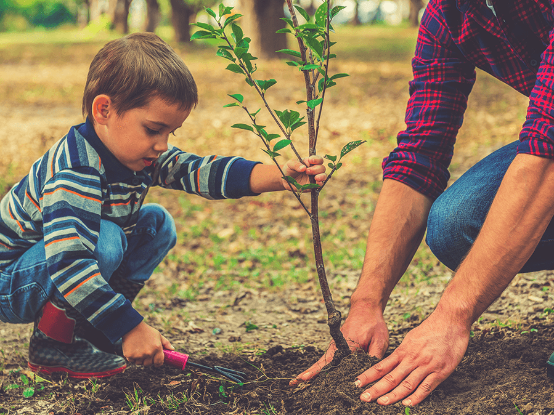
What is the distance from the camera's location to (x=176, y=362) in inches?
84.9

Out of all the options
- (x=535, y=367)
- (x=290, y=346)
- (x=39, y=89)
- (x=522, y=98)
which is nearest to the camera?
(x=535, y=367)

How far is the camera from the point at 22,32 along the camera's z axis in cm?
3603

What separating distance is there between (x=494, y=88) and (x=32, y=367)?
7.63 meters

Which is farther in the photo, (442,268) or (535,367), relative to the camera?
(442,268)

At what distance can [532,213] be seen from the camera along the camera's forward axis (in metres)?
1.70

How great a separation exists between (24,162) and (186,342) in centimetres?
446

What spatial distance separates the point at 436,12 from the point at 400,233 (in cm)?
88

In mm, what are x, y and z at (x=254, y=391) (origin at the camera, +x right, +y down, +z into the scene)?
(-81, 655, 2070)

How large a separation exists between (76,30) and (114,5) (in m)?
11.9

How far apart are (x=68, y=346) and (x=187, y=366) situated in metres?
0.49

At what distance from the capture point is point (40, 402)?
2225 millimetres

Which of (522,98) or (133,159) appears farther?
(522,98)

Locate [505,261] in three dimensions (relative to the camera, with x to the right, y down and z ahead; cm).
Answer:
(69, 16, 174)

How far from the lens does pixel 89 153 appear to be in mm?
2153

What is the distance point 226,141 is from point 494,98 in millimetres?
3680

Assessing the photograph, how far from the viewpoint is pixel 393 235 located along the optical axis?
86.3 inches

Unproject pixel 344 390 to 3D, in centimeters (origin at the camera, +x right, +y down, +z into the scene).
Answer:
(21, 57, 181)

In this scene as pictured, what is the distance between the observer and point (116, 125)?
2.17 meters

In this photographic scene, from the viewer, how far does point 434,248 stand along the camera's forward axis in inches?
90.8

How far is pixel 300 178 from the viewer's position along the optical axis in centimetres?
214

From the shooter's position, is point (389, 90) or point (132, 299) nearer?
point (132, 299)

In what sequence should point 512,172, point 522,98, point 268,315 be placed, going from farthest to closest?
1. point 522,98
2. point 268,315
3. point 512,172
